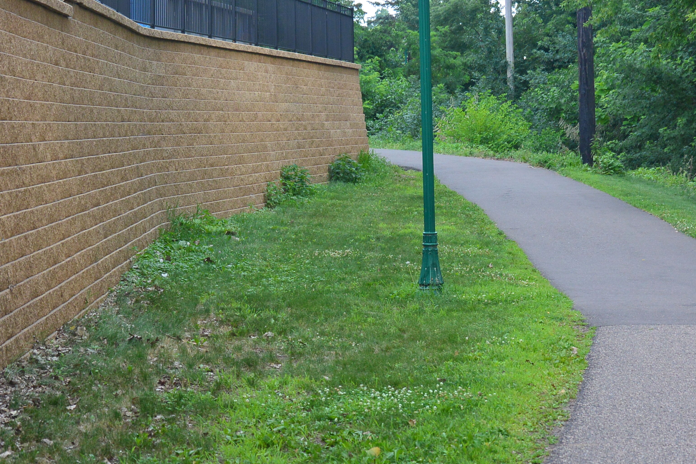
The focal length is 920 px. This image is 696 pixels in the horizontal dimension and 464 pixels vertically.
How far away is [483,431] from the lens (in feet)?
19.1

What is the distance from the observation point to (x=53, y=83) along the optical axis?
8884 mm

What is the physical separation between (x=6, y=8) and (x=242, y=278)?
14.2 ft

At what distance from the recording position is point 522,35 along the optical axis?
49.5 metres

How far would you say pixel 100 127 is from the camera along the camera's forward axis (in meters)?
10.6

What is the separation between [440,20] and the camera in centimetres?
5531

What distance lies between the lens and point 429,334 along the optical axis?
8.36m

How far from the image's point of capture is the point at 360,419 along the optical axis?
19.9 feet

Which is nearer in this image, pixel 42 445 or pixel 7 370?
pixel 42 445

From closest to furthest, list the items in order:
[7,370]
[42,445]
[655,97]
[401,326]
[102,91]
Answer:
[42,445]
[7,370]
[401,326]
[102,91]
[655,97]

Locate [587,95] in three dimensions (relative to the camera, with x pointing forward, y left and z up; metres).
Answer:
(27.56, -7.23, 4.10)

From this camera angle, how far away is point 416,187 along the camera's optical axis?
21260 millimetres

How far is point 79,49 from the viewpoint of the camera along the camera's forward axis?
32.9 ft

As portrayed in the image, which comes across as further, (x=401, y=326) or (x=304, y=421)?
(x=401, y=326)

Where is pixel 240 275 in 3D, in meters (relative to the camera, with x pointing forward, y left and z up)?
(11.00, 1.28, -0.53)

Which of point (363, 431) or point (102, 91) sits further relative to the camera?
point (102, 91)

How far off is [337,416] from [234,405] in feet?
2.47

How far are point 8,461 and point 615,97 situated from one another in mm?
30136

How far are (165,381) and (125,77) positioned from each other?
6.36 meters

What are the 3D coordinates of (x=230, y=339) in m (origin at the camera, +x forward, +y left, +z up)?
(8.25, 1.06, -0.96)

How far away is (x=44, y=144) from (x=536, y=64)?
42.1 m

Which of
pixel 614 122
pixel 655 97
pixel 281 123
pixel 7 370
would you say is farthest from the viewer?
pixel 614 122

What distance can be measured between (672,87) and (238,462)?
28193 mm
